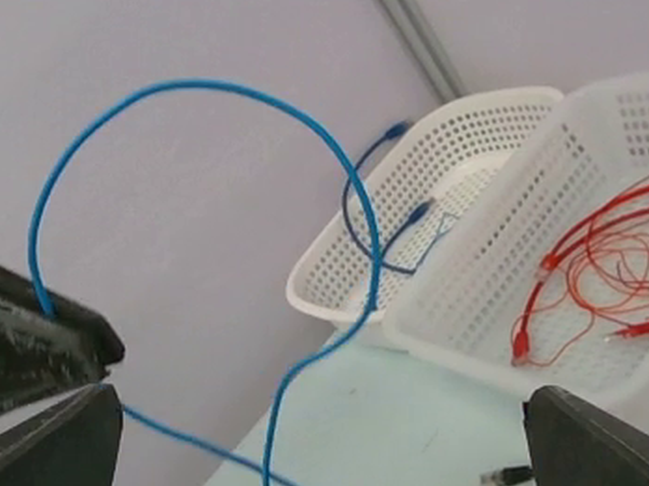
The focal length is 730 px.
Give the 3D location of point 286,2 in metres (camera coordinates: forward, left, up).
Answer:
(0.853, 0.043, 0.270)

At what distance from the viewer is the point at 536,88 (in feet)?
2.77

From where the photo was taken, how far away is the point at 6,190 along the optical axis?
717mm

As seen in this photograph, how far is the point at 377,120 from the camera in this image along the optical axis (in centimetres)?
93.8

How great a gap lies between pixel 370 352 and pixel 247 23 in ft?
1.27

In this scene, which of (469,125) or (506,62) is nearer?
(506,62)

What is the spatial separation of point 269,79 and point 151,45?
13.9 cm

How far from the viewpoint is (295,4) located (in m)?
0.86

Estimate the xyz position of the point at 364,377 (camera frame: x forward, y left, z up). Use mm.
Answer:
(776, -43, -145)

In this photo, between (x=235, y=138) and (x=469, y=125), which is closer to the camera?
(x=235, y=138)

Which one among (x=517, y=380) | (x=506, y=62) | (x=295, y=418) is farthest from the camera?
(x=506, y=62)

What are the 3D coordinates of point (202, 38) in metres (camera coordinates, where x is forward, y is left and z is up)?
(0.806, 0.131, 0.218)

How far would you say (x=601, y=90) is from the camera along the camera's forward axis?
28.46 inches

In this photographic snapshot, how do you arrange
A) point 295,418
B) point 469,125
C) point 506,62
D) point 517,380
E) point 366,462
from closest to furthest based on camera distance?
point 517,380, point 366,462, point 295,418, point 506,62, point 469,125

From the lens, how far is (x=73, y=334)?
0.557 feet

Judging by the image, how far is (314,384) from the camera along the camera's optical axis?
0.82 metres

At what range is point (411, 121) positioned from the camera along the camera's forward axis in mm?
965

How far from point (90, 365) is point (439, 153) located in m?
0.82

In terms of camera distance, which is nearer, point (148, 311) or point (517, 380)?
point (517, 380)

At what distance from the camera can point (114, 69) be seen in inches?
29.97

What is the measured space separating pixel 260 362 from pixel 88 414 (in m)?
0.77

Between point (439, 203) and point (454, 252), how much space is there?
27.3 cm

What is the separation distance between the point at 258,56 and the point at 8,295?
2.310ft
